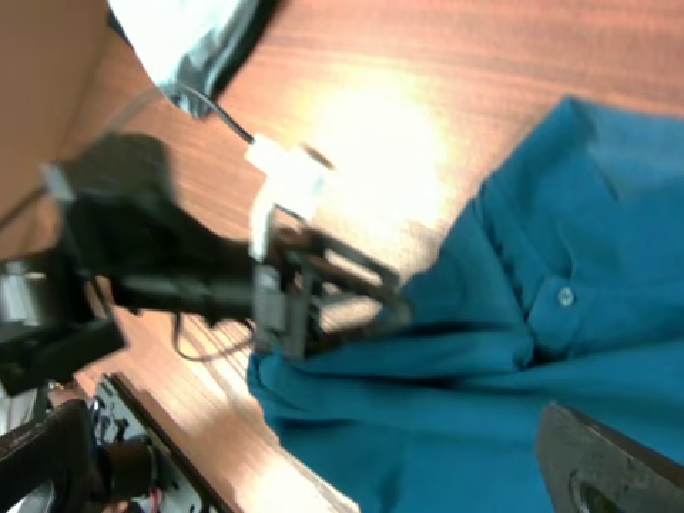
From this vantage point, how far off is the shirt at (616, 355)?
[1] 30.7 centimetres
[2] 6.8 centimetres
[3] 18.6 centimetres
[4] 11.3 centimetres
1
From this vantage point, how far off is the surface at (612, 468)?
[1] 3.9 centimetres
[2] 7.4 centimetres
2
From this vantage point, how far off is the surface at (466, 232)?
[1] 38.1 centimetres
[2] 25.2 centimetres
1
From this vantage point, how far off is the surface at (630, 198)?
[1] 18.3 centimetres
[2] 65.8 centimetres
[3] 34.7 centimetres
[4] 124.5 centimetres
3
